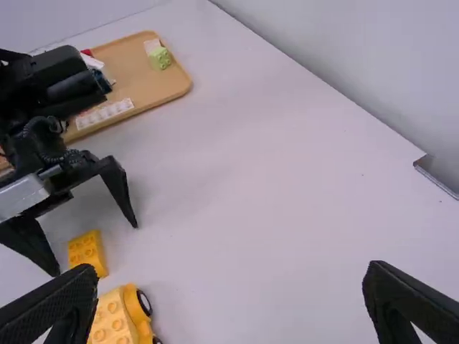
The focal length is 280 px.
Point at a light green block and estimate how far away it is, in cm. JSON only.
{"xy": [160, 57], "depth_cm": 52.4}
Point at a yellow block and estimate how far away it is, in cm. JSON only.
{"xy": [84, 247], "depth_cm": 31.3}
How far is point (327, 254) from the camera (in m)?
0.294
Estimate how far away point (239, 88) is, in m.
0.482
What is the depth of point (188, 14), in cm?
68.5
